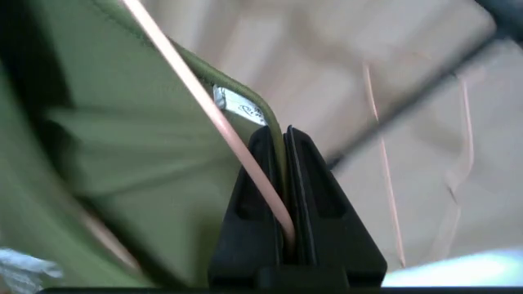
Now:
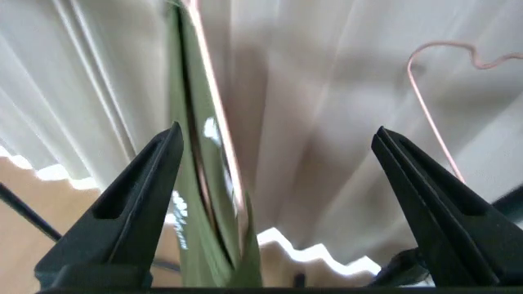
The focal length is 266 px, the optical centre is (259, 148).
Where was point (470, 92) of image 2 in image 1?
[386, 86]
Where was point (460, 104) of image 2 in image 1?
[379, 93]
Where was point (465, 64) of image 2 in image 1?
[389, 63]
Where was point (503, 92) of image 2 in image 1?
[404, 93]
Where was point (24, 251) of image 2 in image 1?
out of view
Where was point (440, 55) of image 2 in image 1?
[377, 51]
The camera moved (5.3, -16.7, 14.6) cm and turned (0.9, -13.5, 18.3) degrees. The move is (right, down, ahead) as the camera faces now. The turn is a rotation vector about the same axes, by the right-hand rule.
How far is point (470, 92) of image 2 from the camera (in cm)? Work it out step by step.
In image 1: (386, 86)
Lens distortion: small
Corrected for the turn = (386, 86) rotated by (-0.9, 13.5, -18.3) degrees = (441, 29)
Parallax in y = 29 - 92 = -63 px
Pixels from centre = 29 - 148 = -119 px
Depth = (focal length * move down - pixels from centre * move ahead) / parallax = (266 * (-16.7) - (-119) * 14.6) / (-63) = (-4442.2 - (-1737.4)) / (-63) = -2704.8 / (-63) = 42.9 cm
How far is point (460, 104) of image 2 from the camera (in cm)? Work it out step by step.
In image 1: (379, 93)
Lens distortion: small
Corrected for the turn = (379, 93) rotated by (-0.9, 13.5, -18.3) degrees = (435, 39)
Parallax in y = 39 - 104 = -65 px
Pixels from centre = 39 - 148 = -109 px
Depth = (focal length * move down - pixels from centre * move ahead) / parallax = (266 * (-16.7) - (-109) * 14.6) / (-65) = (-4442.2 - (-1591.4)) / (-65) = -2850.8 / (-65) = 43.9 cm
